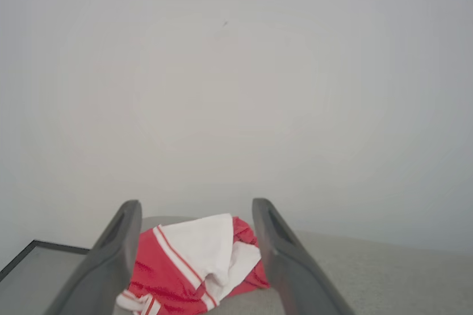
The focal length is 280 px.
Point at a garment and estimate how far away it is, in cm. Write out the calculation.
Location: (179, 271)
Opposite edges: (173, 223), (198, 314)
Size in the image = √((198 - 173)² + (314 - 223)²) = 94 px
True size ≈ 12.6 cm
Distance from the camera = focal length × true size / size in the image = 280 × 12.6 / 94 = 37.5 cm
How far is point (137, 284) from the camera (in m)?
0.341
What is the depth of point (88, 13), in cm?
52.6
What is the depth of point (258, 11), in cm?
47.9
